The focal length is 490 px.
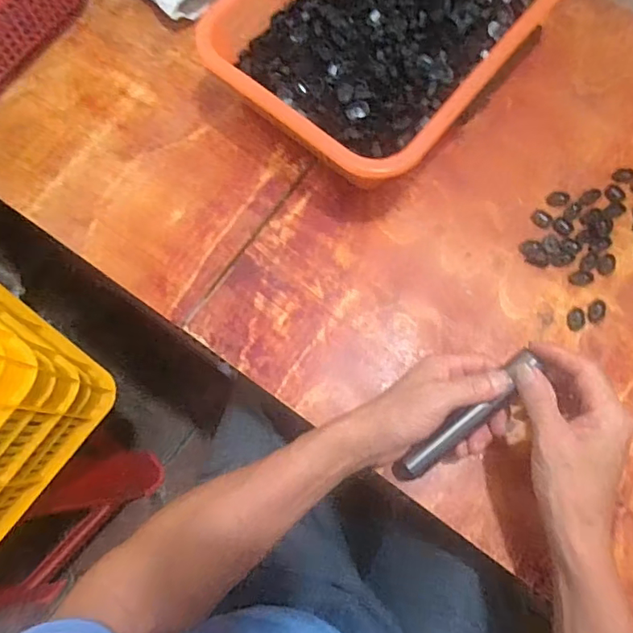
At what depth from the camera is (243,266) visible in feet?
1.599

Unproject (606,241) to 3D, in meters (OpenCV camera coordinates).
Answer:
(0.288, -0.075, 0.487)

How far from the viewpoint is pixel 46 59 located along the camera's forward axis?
548 mm

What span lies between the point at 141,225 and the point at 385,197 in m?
0.251

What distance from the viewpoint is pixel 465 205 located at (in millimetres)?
503

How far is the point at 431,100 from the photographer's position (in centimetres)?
47.9

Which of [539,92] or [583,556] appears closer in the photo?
[583,556]

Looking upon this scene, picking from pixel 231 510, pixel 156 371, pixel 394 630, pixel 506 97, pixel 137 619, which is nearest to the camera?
pixel 137 619

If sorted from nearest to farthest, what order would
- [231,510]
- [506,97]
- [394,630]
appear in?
1. [231,510]
2. [394,630]
3. [506,97]

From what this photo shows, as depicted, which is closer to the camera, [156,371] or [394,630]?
[394,630]

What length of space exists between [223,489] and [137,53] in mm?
481

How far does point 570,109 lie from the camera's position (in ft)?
1.746

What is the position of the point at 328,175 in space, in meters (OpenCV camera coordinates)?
(0.012, -0.148, 0.513)

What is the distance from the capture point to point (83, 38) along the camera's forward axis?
558mm

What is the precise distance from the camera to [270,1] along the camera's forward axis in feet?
1.628

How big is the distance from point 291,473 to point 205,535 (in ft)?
0.246

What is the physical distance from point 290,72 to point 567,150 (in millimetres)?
301

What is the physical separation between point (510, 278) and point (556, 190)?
0.109 metres

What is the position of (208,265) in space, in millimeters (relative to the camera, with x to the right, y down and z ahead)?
(-107, -51, 488)

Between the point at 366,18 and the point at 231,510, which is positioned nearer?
the point at 231,510

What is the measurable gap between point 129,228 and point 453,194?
0.332 meters

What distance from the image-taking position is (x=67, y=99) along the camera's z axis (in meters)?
0.533

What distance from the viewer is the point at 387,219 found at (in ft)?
1.644
